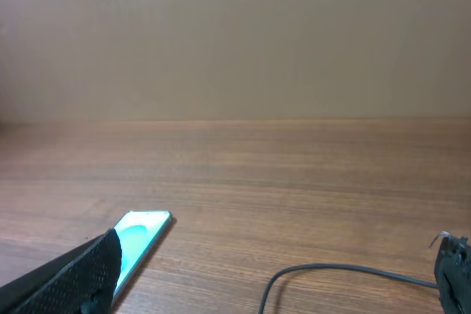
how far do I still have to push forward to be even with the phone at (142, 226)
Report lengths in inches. 9.4in
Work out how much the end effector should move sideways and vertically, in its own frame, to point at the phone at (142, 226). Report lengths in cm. 16.8cm left and 19.8cm down
